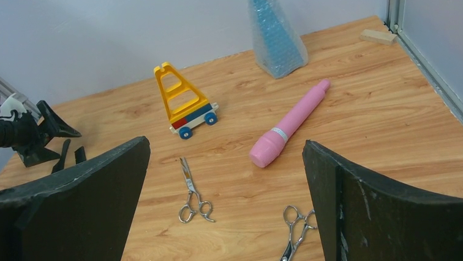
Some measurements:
I want to know the distance between the gripper fingertips and the scissors at (191, 190). Answer in centimeters. Digits only.
36.9
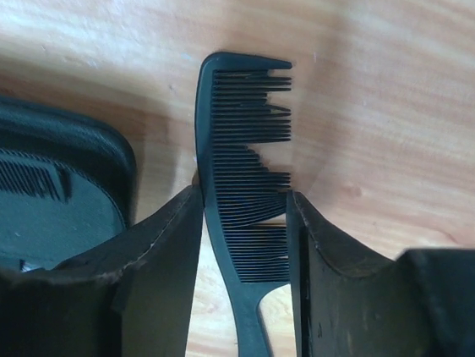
I want to know the distance between the gripper fingertips and the black comb at (238, 120). Answer in centimeters. Digits only.
3.5
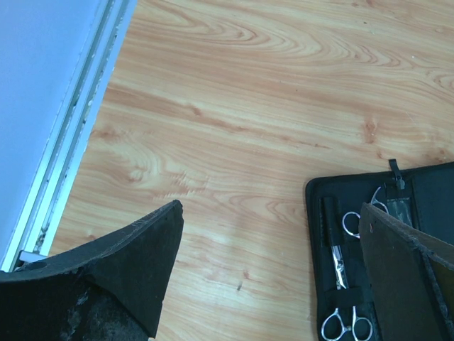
I want to know the distance between the gripper fingertips and the thinning scissors at (337, 256). Answer in centimeters. Digits only.
20.8
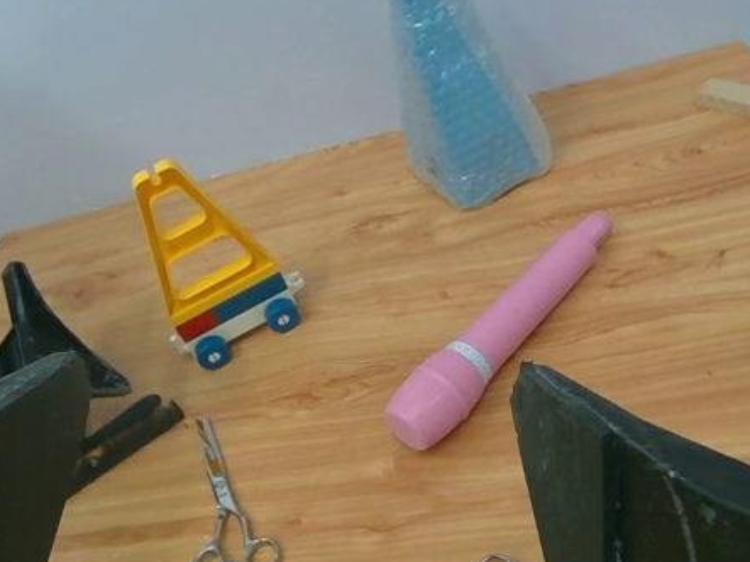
I want to know the distance between the gripper fingertips and the scissors at (215, 468). Answer in centimeters. Digits only.
39.8
